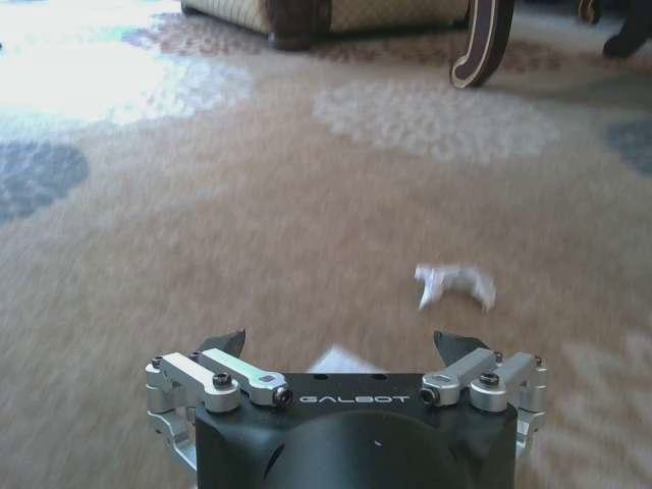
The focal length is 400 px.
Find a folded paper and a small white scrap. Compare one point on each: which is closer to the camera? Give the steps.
Folded paper: pixel (341, 359), depth ≈ 29.7 cm
Small white scrap: pixel (455, 284), depth ≈ 35.6 cm
Comparison: 29.7 < 35.6
Closer: folded paper
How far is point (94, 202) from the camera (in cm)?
46.4
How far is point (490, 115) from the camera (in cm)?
74.9
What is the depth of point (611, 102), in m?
0.836
